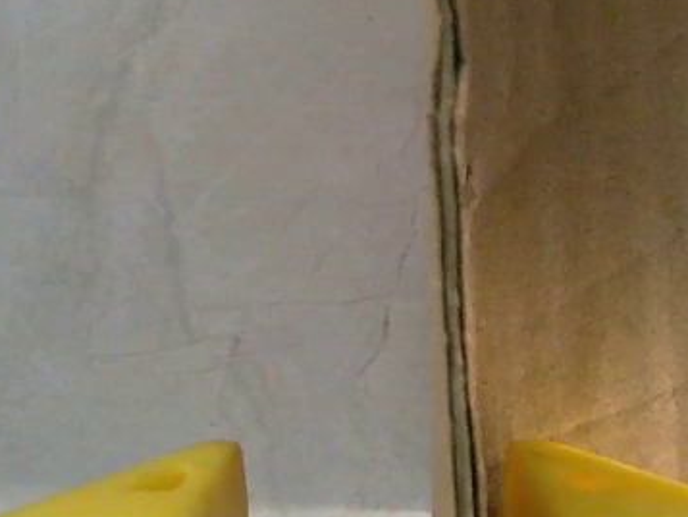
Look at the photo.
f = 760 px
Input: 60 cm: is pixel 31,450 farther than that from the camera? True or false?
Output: False
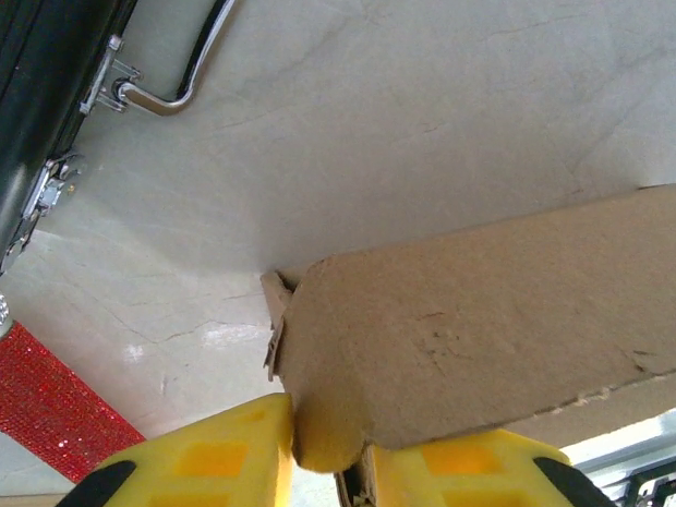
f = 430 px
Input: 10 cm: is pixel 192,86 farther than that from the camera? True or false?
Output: True
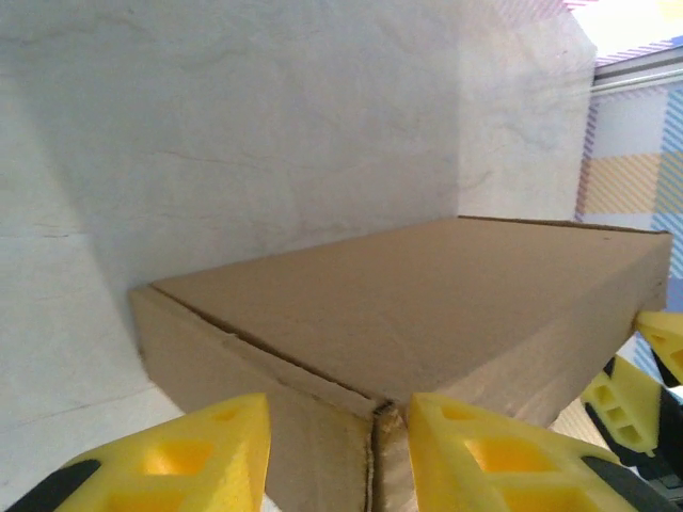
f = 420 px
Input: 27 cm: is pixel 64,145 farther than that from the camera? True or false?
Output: False
